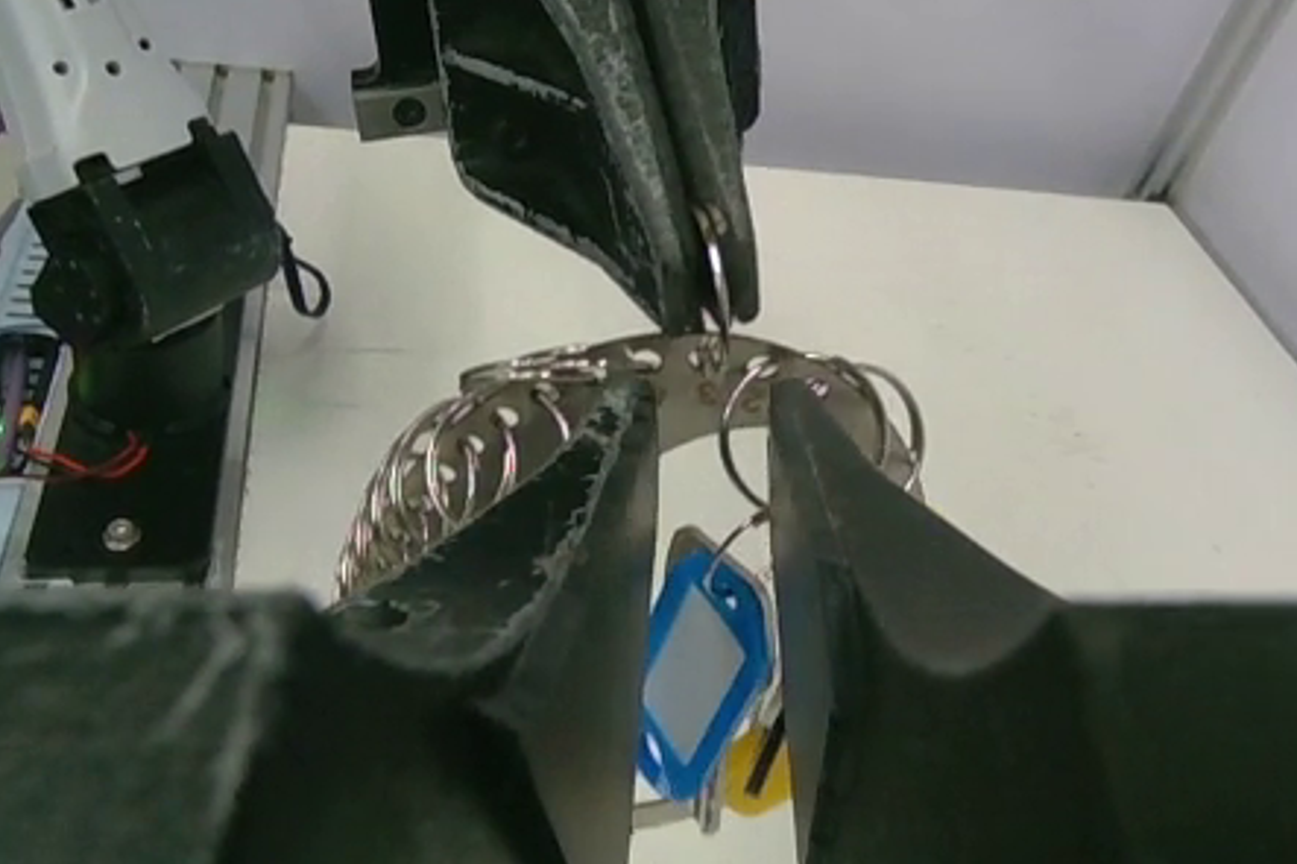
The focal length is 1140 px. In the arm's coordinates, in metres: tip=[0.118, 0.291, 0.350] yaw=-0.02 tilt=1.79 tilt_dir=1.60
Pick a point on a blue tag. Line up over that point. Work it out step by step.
Blue tag: pixel (709, 639)
Where the gripper would land: (709, 415)
Offset right in the image ≈ 0.007 m
Offset up in the image ≈ -0.014 m
Image right, in the arm's axes = (cos(yaw), sin(yaw)) = (cos(-0.02), sin(-0.02)) = (1.000, -0.020)
Image up, in the arm's axes = (-sin(yaw), cos(yaw)) = (0.020, 1.000)
Move = offset right × image right + offset up × image up = 0.007 × (1.000, -0.020) + (-0.014) × (0.020, 1.000) = (0.007, -0.014) m
New position = tip + move = (0.118, 0.291) + (0.007, -0.014) = (0.125, 0.277) m
Length of the move = √(0.007² + (-0.014)²) = 0.016 m
Already lined up (within 0.02 m)? 0.016 < 0.02, so yes
